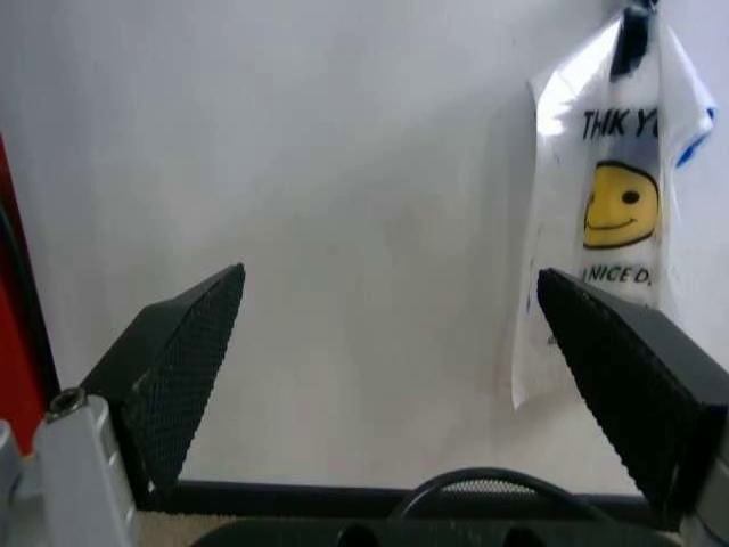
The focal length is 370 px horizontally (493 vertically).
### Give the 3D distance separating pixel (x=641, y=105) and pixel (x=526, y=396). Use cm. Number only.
30.6

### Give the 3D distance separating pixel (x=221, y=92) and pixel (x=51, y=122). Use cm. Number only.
22.2

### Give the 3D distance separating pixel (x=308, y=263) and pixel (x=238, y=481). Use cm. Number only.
30.7

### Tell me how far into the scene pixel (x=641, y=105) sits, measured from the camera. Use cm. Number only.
44.7

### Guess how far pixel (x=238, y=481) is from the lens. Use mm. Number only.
600

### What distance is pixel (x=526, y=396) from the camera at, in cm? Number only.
50.0

